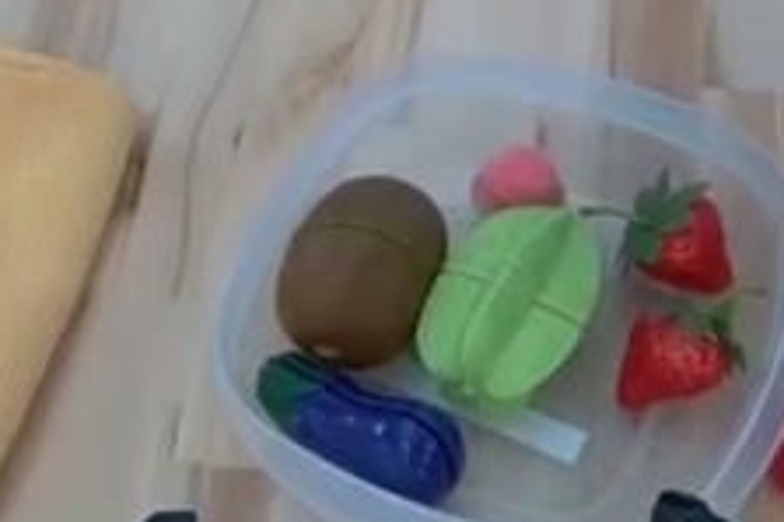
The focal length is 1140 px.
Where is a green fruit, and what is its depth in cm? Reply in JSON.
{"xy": [519, 282], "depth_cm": 35.0}
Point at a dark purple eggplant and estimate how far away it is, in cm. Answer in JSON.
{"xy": [362, 429], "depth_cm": 34.3}
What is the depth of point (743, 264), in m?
0.369
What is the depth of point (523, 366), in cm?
34.3
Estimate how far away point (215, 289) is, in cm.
41.8
